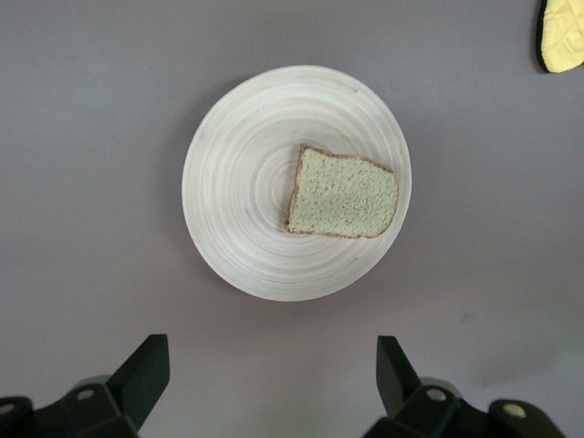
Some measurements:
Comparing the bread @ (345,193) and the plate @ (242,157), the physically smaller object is the bread.
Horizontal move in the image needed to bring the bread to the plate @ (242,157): left.
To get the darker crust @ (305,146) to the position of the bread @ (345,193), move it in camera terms 54 millimeters to the right, 58 millimeters down and 22 millimeters forward.
